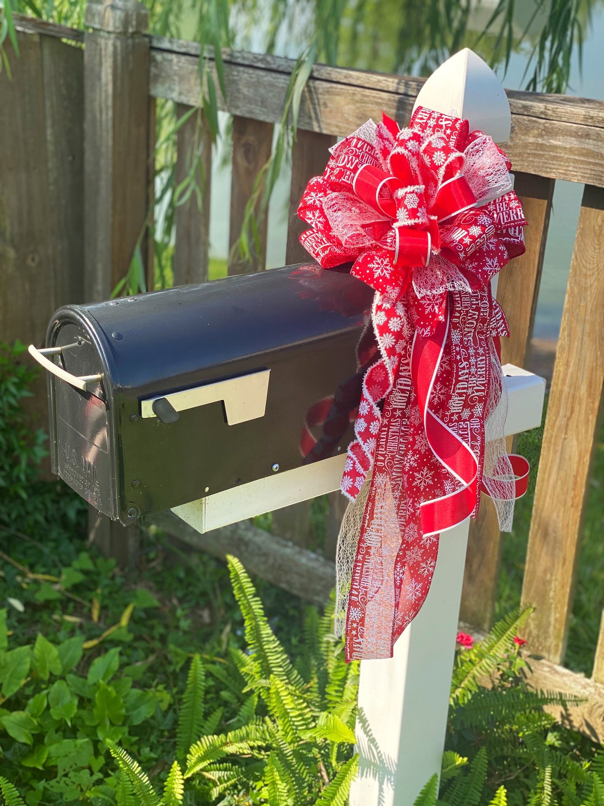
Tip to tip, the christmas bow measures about 0.60 m.
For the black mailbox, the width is 0.22 m.
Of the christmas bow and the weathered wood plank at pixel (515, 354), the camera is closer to the christmas bow.
